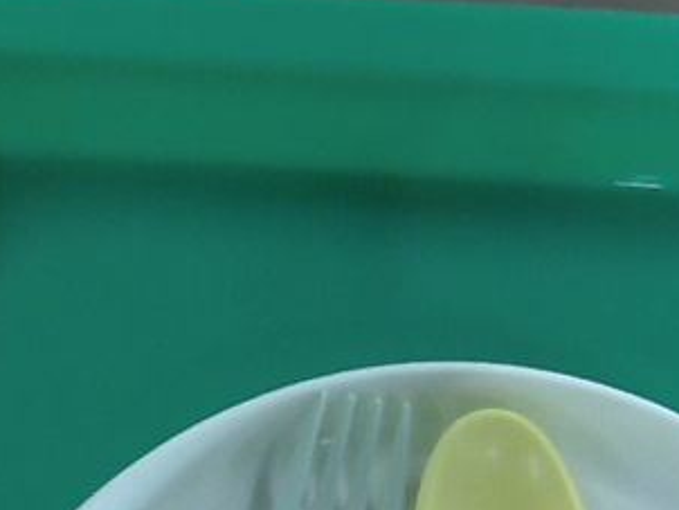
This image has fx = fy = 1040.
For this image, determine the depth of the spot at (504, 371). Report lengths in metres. 0.18 m
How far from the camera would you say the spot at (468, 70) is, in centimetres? 18 cm
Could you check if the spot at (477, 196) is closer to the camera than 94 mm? Nope
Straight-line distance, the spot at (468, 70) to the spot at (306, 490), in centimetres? 8 cm
